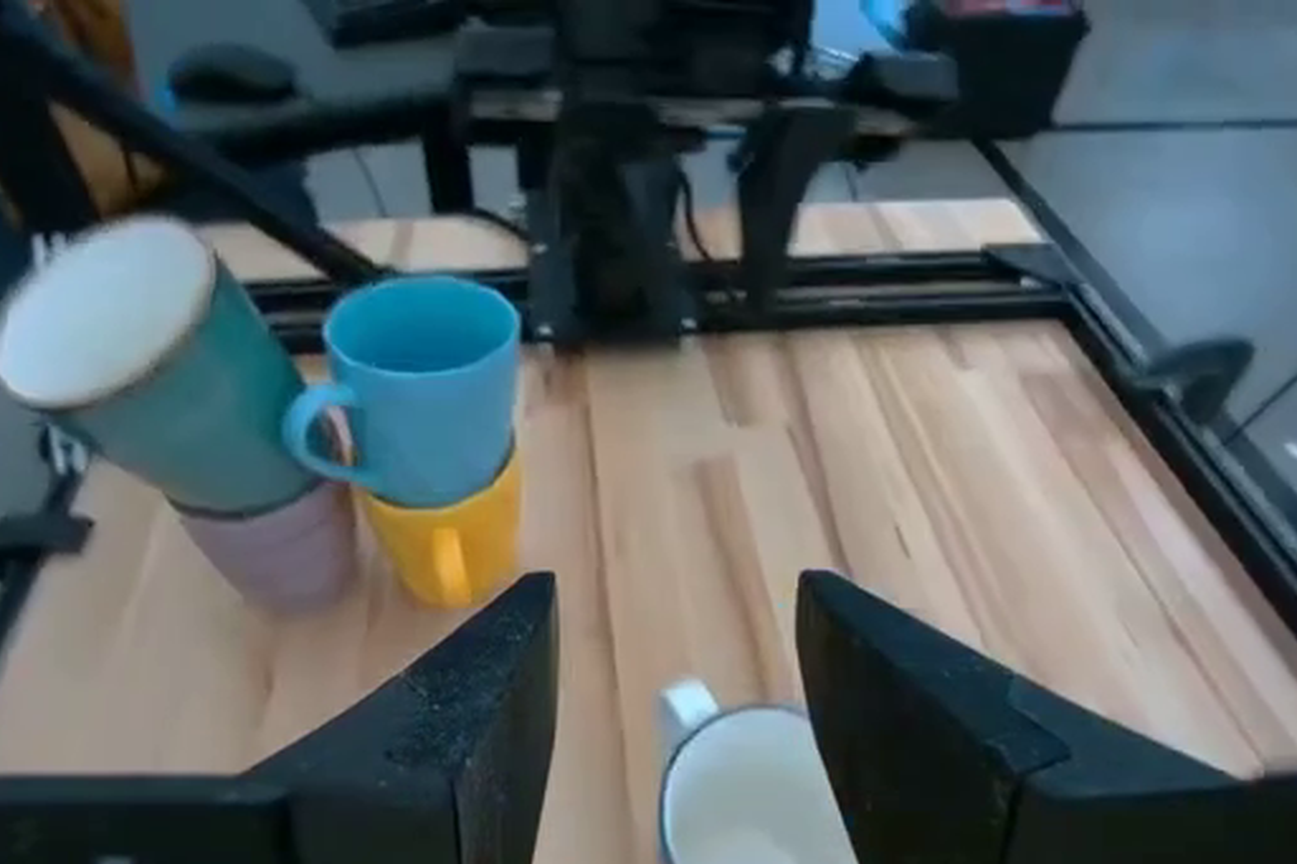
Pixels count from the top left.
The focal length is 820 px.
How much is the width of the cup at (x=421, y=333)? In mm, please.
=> 89
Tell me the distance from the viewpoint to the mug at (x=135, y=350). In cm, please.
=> 30
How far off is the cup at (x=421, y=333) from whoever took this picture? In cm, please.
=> 42
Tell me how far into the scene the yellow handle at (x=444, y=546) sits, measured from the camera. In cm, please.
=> 40
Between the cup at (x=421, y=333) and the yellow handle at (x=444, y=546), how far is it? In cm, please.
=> 11
